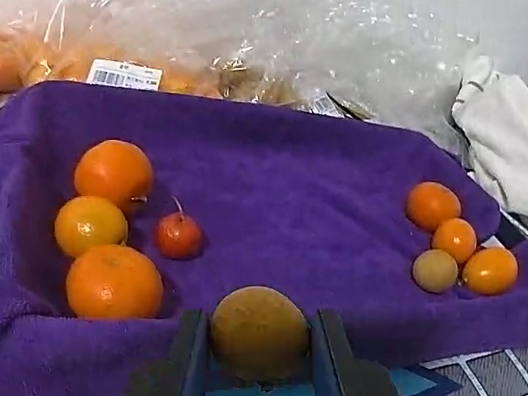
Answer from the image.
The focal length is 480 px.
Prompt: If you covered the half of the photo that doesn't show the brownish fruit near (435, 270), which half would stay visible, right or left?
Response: Right

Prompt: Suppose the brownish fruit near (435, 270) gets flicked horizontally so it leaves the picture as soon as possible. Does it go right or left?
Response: Right

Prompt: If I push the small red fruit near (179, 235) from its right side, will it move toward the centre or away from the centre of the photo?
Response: Away from the centre

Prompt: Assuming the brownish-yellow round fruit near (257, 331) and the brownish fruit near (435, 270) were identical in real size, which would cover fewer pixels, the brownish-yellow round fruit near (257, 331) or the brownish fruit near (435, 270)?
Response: The brownish fruit

